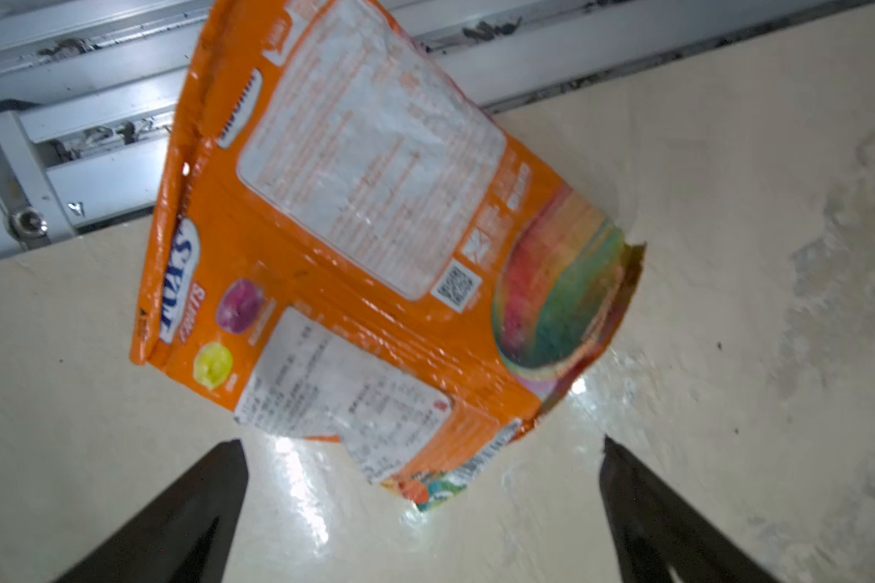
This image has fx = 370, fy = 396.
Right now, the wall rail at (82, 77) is 0.17 m from the gripper tips.
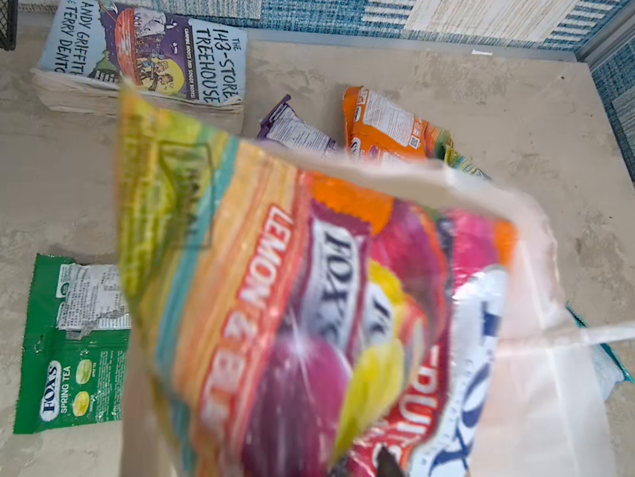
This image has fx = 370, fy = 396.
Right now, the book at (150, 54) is 0.43 m from the gripper tips.
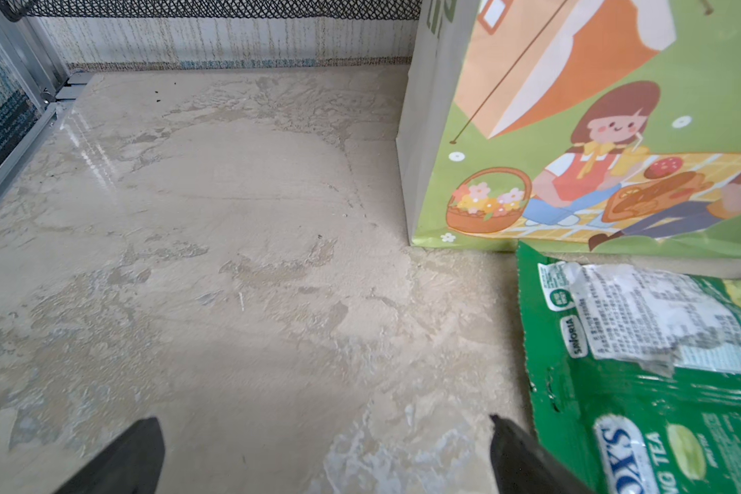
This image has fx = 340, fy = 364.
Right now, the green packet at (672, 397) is 0.16 m from the gripper tips.
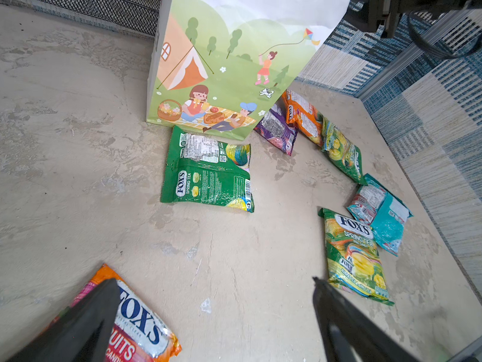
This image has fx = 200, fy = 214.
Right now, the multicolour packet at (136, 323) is 0.19 m from the gripper tips.
